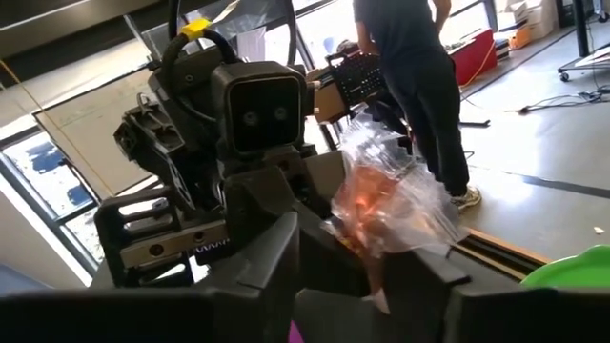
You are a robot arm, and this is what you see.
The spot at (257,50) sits 9.8 feet from the camera.
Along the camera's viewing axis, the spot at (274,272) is 0.2 feet out.
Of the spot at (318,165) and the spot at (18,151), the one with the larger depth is the spot at (18,151).
